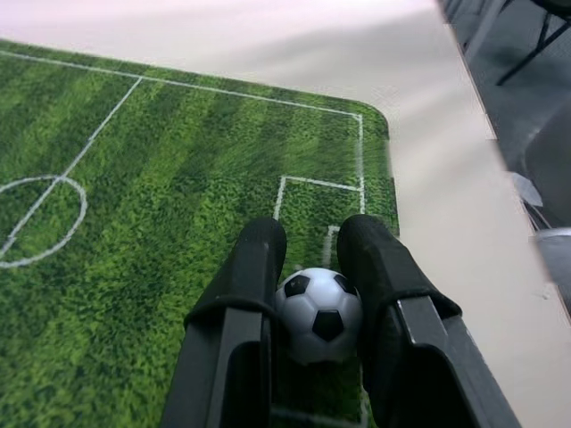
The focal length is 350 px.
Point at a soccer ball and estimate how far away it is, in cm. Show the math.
Location: (318, 314)
Endpoints: (307, 268), (334, 361)
Span in the image = √((334 - 307)² + (361 - 268)²) = 97 px
Physical span ≈ 2.2 cm
Distance from the camera = focal length × physical span / span in the image = 350 × 2.2 / 97 = 7.9 cm
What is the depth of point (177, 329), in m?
0.090
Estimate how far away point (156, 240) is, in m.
0.107
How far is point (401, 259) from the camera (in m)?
0.073
